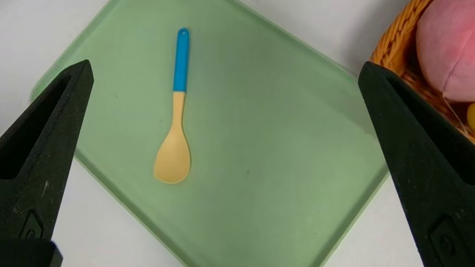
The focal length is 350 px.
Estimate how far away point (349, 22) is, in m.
0.406
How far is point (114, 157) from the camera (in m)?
0.410
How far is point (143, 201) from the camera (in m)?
0.390
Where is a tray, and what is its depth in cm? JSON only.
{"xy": [259, 212], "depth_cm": 36.5}
